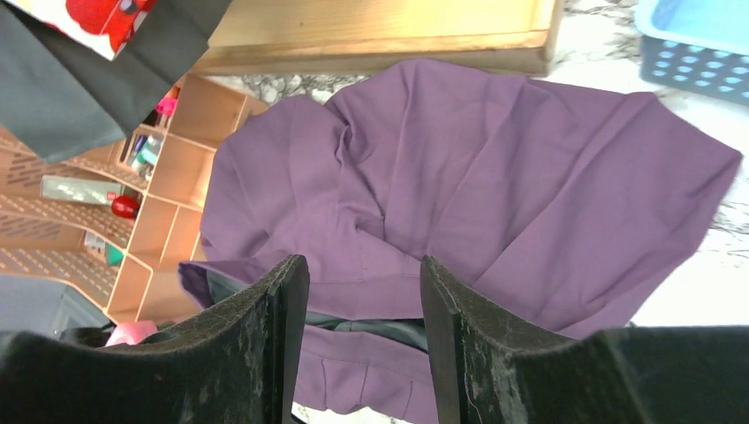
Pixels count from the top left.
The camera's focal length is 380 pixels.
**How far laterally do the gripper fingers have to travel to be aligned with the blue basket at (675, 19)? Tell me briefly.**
Something like 25.9 cm to the right.

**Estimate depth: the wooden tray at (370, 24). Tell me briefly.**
Depth: 46.5 cm.

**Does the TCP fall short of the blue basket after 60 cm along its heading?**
no

